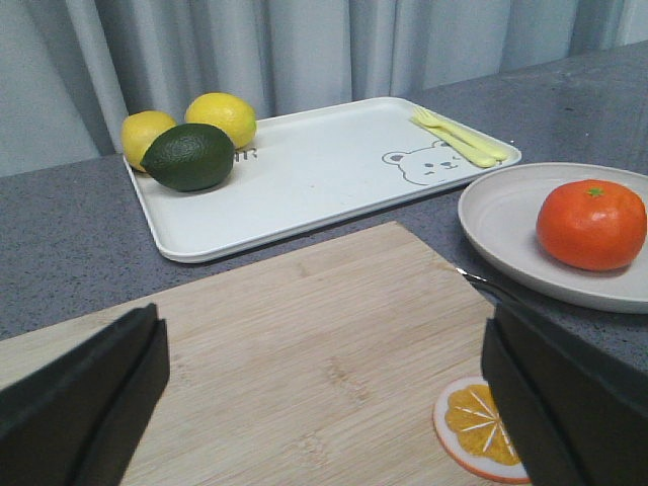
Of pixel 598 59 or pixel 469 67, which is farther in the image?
pixel 598 59

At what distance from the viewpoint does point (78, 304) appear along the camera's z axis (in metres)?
0.357

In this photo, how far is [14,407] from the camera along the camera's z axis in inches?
2.52

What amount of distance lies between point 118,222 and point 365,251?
235 mm

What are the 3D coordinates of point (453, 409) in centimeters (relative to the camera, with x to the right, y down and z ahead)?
(6.3, 9.3, 24.7)

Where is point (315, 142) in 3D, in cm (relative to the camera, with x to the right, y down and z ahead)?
(-1.1, -9.5, 60.1)

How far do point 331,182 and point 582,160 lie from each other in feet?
0.890

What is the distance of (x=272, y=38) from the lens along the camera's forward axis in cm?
66.8

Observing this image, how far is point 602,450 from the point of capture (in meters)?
0.071

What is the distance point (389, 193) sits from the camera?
479mm

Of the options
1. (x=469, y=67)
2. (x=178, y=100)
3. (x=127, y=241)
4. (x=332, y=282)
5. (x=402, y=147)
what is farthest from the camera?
(x=469, y=67)

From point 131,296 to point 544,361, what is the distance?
33.2cm

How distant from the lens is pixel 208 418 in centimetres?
25.2

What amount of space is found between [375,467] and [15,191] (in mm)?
473

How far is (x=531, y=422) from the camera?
0.088 metres

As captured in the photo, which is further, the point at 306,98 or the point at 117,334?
the point at 306,98

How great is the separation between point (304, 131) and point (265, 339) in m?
0.382

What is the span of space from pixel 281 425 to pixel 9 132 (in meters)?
0.473

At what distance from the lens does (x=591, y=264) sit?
0.347m

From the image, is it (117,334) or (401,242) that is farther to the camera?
(401,242)

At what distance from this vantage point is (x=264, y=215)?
1.482ft

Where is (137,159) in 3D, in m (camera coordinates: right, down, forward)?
(-0.192, -0.062, 0.509)

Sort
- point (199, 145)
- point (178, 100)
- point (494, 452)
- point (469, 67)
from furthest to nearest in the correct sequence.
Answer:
point (469, 67) → point (178, 100) → point (199, 145) → point (494, 452)
